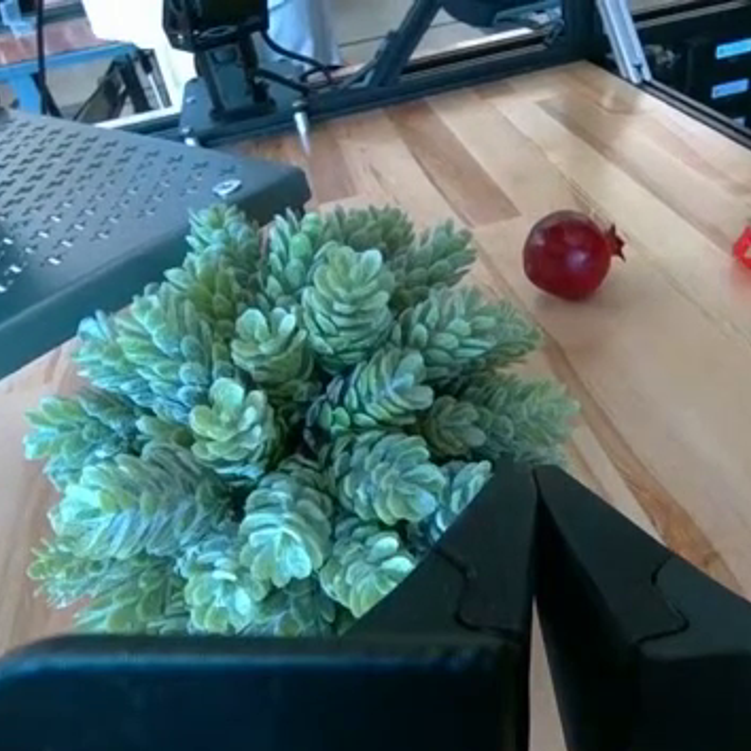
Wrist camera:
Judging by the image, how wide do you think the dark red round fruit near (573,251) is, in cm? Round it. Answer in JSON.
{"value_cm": 5}
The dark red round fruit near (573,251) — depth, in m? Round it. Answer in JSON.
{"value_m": 0.38}
